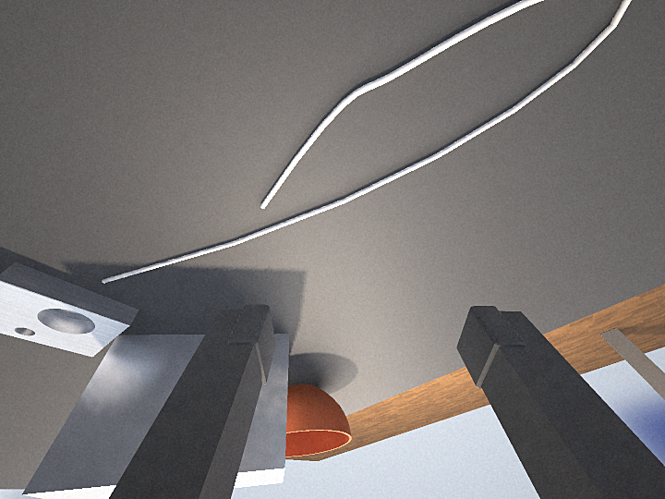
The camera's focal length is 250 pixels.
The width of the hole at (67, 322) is 3.6 cm.
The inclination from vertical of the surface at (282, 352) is 0°.
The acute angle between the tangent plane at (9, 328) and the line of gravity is 89°.
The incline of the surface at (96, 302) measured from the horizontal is 90°.
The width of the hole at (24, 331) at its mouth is 1.3 cm.
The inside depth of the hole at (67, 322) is 1.3 cm.
